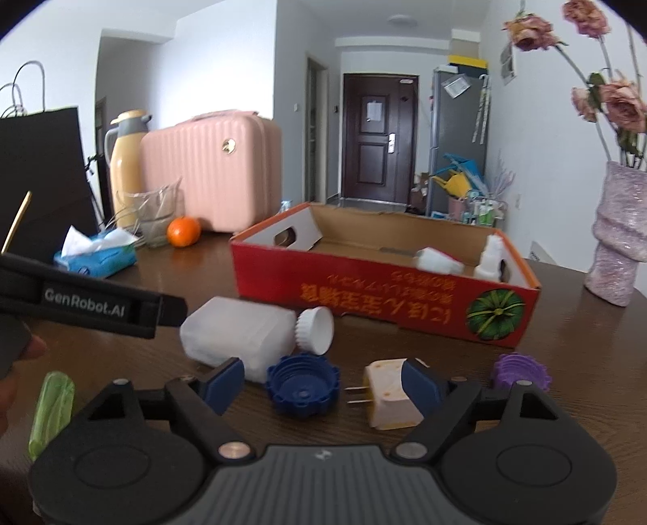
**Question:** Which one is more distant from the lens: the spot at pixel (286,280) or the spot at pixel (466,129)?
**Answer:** Comparing the spot at pixel (466,129) and the spot at pixel (286,280), the more distant object is the spot at pixel (466,129).

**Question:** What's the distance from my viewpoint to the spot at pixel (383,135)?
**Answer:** Looking through the camera, the spot at pixel (383,135) is about 4.11m away.

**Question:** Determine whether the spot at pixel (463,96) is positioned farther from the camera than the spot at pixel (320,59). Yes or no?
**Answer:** No

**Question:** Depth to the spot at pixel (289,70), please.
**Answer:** The spot at pixel (289,70) has a depth from the camera of 2.46m.

